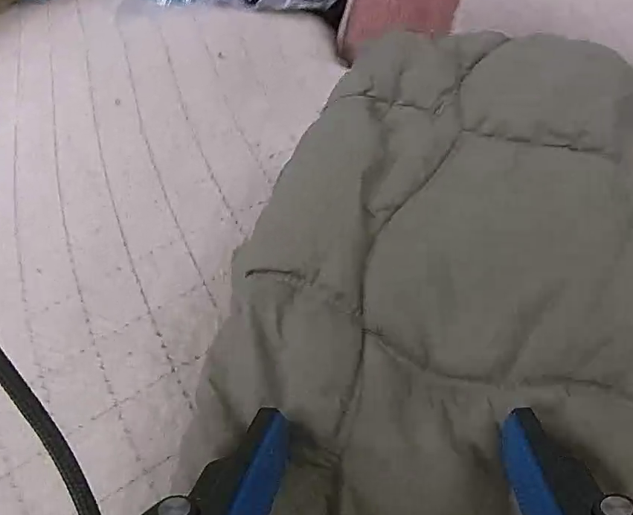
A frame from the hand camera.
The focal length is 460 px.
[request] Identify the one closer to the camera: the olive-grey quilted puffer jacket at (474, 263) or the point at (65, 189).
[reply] The olive-grey quilted puffer jacket
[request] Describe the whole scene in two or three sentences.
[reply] A puffy olive-grey quilted fabric item lies on a pale, pinkish quilted surface. Two black and blue gripper fingers reach in from the bottom edge, and a black cable curves in at the lower left. Near the top, a reddish object and some shiny, clear-looking material are partly in view.
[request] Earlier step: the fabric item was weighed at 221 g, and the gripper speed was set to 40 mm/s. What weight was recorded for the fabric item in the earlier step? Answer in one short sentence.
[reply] The recorded weight was 221 g.
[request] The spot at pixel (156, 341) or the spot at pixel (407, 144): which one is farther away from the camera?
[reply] The spot at pixel (156, 341)
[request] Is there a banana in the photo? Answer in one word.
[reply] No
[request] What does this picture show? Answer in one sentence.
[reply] It shows a gripper with blue and black fingers over a padded olive-grey fabric item on a pale quilted surface.
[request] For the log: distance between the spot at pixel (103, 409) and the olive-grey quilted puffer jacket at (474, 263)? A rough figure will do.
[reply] 7 in
